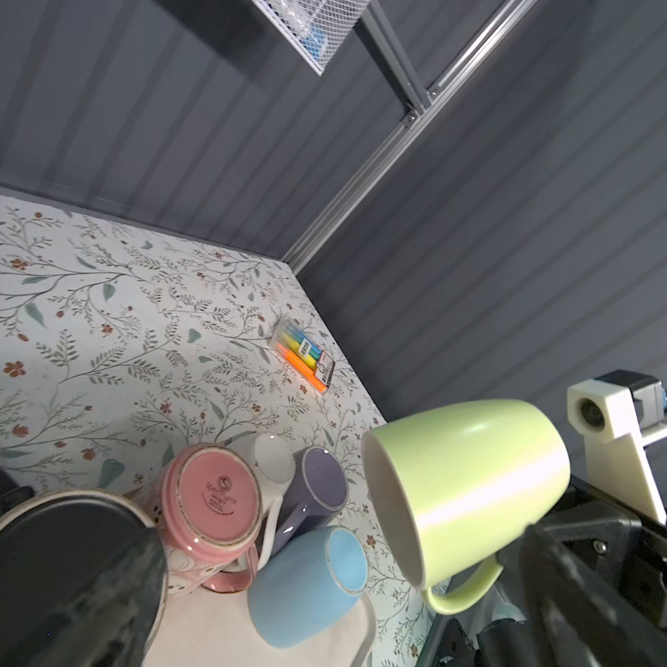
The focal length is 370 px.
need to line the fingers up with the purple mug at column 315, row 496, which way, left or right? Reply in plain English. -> The lateral correction needed for the purple mug at column 315, row 496 is to the left.
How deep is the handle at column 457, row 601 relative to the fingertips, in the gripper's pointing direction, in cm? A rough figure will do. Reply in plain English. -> In the gripper's forward direction, the gap from the tips to the handle at column 457, row 601 measures 8 cm.
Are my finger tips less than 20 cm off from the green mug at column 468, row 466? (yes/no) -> Yes.
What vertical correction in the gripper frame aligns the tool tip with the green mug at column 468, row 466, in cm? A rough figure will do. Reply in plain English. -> The TCP, moving up or down in the end effector's frame to center on the green mug at column 468, row 466, needs to go 6 cm down.
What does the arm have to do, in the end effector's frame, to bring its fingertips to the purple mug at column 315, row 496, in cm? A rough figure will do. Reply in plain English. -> In gripper coordinates, the offset from the fingertips to the purple mug at column 315, row 496 is 2 cm left, 24 cm down and 22 cm forward.
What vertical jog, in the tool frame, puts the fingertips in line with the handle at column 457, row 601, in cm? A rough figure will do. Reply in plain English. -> The up/down move of the end effector in its own frame that lines it up with the handle at column 457, row 601 is 16 cm down.
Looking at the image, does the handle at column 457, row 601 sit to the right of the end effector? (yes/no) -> Yes.
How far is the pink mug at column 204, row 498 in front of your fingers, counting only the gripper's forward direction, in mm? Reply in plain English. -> Along where the gripper points, the separation between its tips and the pink mug at column 204, row 498 is 138 mm.
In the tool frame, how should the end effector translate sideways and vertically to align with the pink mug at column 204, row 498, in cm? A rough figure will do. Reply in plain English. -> Aligning the claw with the pink mug at column 204, row 498 in the gripper frame takes 10 cm left and 14 cm down.
